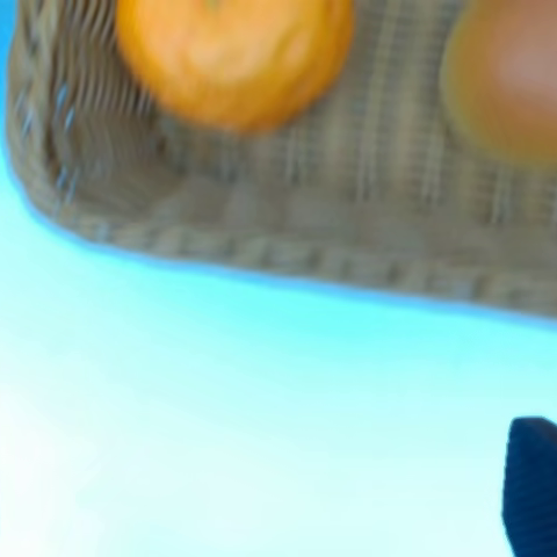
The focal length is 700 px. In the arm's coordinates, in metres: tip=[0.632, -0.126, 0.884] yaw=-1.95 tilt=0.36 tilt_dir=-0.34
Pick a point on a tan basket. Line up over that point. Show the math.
Tan basket: at (364, 196)
Spot straight below the gripper: (239, 348)
Offset right in the picture ~ 0.047 m
Offset up in the picture ~ 0.058 m
Picture right, in the arm's axes = (cos(yaw), sin(yaw)) = (cos(-1.95), sin(-1.95)) = (-0.370, -0.929)
Picture up, in the arm's axes = (-sin(yaw), cos(yaw)) = (0.929, -0.370)
Move = offset right * picture right + offset up * picture up = 0.047 * (-0.370, -0.929) + 0.058 * (0.929, -0.370) = (0.036, -0.065) m
Goal = tip + move = (0.632, -0.126) + (0.036, -0.065) = (0.668, -0.191) m
Length of the move = sqrt(0.036**2 + (-0.065)**2) = 0.074 m
Lined up to begin with (within 0.02 m)? 0.074 >= 0.02, so no
